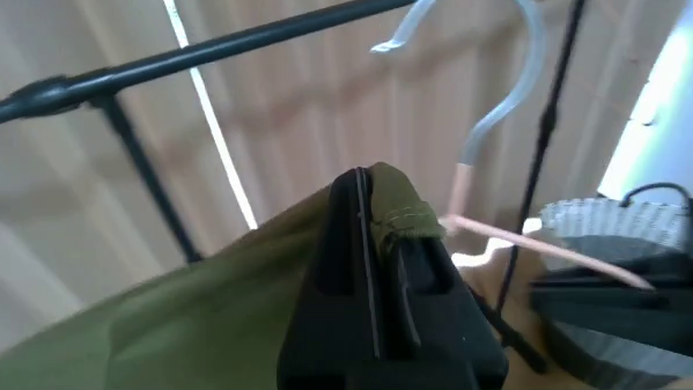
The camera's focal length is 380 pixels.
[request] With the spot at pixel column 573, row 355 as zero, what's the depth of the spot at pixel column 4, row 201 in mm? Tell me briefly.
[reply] Just about -439 millimeters.
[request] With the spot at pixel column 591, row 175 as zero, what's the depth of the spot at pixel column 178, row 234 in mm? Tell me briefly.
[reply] Just about -977 millimeters.
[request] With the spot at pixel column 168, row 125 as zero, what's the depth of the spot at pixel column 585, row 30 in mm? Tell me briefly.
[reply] Just about 316 millimeters.
